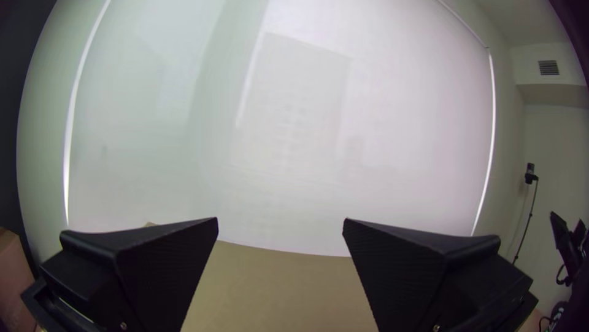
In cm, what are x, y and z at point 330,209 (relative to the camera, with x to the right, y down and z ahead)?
(14.1, 11.7, 59.2)

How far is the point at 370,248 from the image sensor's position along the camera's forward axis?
3.16 inches

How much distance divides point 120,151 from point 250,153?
391mm

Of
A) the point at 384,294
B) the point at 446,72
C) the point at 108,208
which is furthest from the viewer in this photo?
the point at 446,72

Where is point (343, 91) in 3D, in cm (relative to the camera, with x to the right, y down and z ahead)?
(17.6, -21.8, 55.9)

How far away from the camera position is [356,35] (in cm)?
54.4

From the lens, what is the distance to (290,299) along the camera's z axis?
36.8 centimetres

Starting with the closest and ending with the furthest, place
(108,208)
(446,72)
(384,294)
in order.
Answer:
1. (384,294)
2. (108,208)
3. (446,72)

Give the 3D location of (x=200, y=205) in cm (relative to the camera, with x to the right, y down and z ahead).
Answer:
(-21.5, 9.9, 53.6)

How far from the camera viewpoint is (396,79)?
0.580 meters

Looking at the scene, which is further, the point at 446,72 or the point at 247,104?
the point at 446,72

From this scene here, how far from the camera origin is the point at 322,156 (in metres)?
0.572

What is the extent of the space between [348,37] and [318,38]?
0.339 ft

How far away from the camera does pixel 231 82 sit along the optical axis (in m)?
0.513

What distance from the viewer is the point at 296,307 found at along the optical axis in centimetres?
34.7

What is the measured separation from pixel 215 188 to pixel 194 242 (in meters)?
0.478

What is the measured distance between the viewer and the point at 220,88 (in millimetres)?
511

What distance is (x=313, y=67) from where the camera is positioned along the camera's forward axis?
53.8 centimetres

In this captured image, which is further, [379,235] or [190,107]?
[190,107]

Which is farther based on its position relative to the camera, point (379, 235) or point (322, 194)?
point (322, 194)

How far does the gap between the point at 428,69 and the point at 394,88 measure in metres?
0.231

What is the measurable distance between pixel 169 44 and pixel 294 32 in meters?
0.361

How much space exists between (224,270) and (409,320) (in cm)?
44.4
